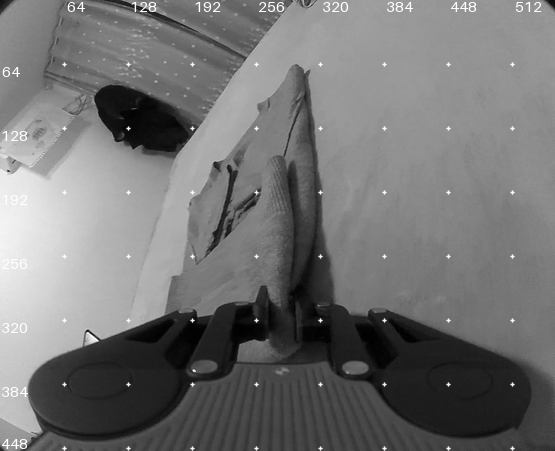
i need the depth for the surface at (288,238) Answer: 5.8 inches
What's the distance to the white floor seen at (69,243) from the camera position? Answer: 56.3 inches
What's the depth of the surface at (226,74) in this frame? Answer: 81.7 inches
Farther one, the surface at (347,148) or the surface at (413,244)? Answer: the surface at (347,148)
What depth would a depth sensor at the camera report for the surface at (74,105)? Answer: 67.5 inches
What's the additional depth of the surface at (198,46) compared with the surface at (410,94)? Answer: 65.7 inches
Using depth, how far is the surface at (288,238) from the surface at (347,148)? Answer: 3.3 inches
